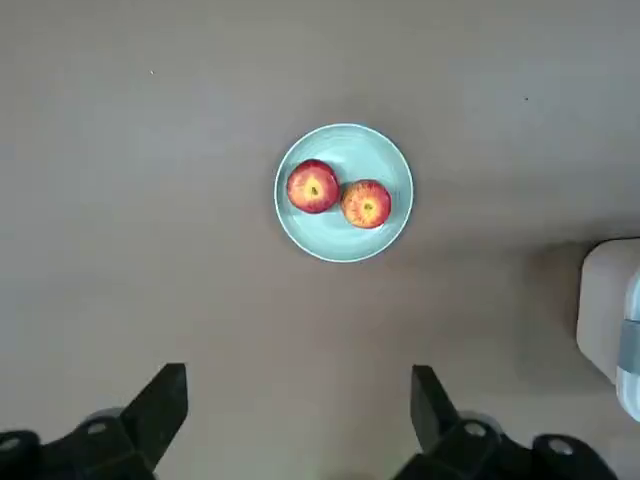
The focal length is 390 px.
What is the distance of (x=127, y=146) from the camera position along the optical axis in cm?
58.3

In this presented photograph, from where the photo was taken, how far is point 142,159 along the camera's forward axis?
23.07 inches

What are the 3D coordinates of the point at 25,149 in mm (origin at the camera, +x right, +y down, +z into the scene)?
(-454, -147, 590)

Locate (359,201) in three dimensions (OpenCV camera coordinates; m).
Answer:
(0.051, -0.059, 0.522)

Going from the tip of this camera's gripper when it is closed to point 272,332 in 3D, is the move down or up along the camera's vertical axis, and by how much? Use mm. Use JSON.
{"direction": "down", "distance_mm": 92}

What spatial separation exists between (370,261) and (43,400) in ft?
2.049

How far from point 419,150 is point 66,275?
1.952ft

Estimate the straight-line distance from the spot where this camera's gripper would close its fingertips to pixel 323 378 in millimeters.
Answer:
523

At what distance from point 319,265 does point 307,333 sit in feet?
0.382

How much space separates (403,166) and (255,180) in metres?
0.220

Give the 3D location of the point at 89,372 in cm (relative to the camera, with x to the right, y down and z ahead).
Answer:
(-40.1, 21.9, 66.4)

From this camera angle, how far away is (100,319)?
2.110 ft

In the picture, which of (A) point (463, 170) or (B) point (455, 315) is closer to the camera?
(A) point (463, 170)

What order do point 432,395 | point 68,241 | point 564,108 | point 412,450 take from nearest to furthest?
point 432,395
point 564,108
point 68,241
point 412,450

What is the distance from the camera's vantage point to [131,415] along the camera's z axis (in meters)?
0.107

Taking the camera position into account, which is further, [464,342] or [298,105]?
[464,342]

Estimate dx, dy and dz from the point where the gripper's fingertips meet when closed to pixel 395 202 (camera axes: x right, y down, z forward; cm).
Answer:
(11.7, -11.4, 41.8)

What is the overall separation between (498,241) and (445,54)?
28.4cm

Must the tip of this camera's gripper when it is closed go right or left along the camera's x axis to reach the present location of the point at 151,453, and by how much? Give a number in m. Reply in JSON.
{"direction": "left", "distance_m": 0.043}

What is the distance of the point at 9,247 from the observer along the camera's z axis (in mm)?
623

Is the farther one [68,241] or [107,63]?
[68,241]

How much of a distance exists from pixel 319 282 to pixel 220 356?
212 mm

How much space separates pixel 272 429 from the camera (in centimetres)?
67.4

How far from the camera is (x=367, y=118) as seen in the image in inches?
22.16

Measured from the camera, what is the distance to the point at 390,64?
54.6 cm

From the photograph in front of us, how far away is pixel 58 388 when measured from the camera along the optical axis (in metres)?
0.673

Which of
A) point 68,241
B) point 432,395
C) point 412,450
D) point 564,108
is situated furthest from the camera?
point 412,450
